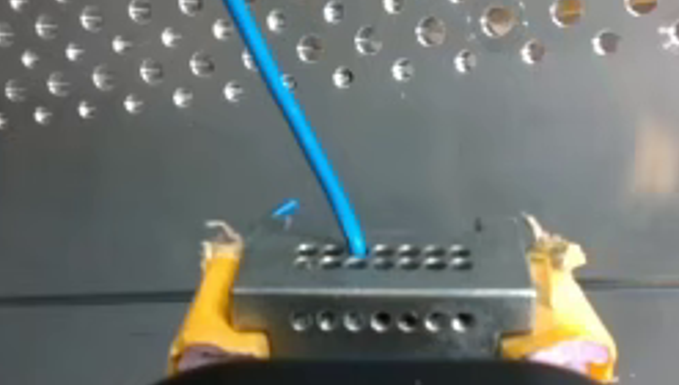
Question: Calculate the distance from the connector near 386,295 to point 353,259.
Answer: approx 1.0 cm

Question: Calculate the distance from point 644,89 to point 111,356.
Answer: approx 21.6 cm

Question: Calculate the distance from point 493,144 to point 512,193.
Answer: approx 1.6 cm

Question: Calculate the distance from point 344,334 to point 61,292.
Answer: approx 23.2 cm

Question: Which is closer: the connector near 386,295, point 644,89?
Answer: The connector near 386,295 is the nearer one.

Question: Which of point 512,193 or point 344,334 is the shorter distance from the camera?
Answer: It looks like point 344,334 is nearer.

